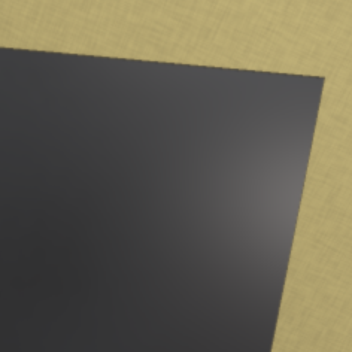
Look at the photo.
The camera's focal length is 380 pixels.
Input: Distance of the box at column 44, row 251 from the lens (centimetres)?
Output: 14.4 cm
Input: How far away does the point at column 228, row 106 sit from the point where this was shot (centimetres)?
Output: 15.9 cm
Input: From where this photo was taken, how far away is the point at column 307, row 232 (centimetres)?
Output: 25.7 cm
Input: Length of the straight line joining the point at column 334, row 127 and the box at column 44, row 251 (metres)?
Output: 0.187 m
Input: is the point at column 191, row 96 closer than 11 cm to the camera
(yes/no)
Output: no
